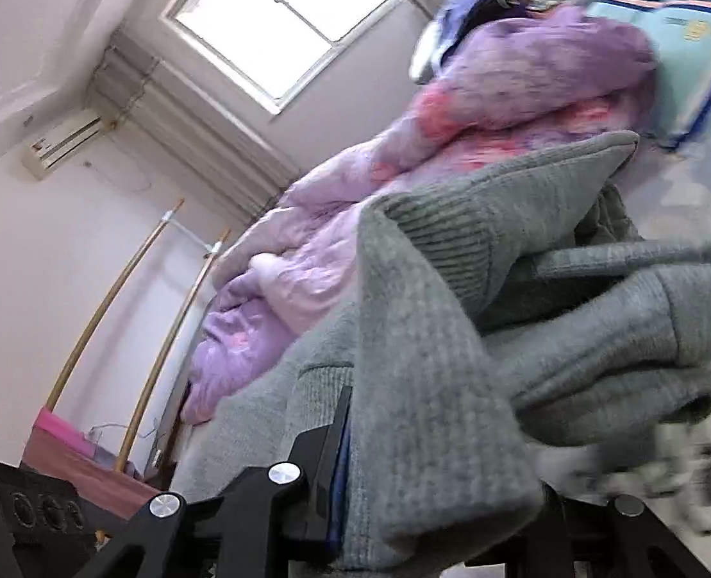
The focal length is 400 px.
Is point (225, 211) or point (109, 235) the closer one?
point (109, 235)

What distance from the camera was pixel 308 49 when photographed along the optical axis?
2.780 meters

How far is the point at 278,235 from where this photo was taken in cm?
145.9

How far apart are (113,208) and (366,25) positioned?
7.983 ft

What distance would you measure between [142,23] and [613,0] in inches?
134.84

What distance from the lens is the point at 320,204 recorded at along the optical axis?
1.362 meters

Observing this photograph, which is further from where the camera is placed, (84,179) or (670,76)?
(84,179)

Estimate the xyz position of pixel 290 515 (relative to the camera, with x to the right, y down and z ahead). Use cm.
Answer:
(-1.4, 4.6, 7.1)

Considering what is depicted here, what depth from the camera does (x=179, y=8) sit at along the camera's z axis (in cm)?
240.4

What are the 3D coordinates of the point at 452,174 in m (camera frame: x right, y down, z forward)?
(0.159, -0.194, 0.630)

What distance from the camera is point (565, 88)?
1.565ft

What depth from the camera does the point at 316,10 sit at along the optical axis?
8.324ft

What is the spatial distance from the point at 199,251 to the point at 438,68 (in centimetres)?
243.5

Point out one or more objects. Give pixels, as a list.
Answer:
- light blue pillow (694,52)
- window (277,8)
- grey garment (520,296)

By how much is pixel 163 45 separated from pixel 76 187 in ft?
4.467

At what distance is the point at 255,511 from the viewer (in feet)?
0.222

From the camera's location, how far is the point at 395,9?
2404mm

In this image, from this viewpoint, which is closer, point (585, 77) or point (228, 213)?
point (585, 77)
